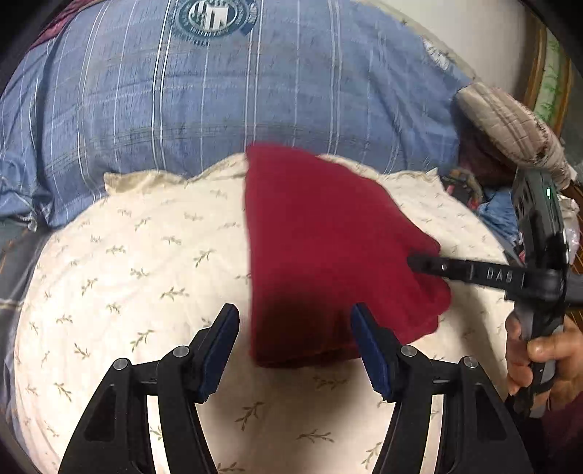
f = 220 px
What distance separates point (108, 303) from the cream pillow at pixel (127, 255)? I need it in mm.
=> 63
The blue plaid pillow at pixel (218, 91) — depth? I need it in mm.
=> 281
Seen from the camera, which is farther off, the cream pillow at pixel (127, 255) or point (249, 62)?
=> point (249, 62)
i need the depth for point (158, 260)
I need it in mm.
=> 208
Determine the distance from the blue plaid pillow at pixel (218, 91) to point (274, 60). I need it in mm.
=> 112
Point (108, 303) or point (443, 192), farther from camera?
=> point (443, 192)
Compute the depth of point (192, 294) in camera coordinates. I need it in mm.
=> 189
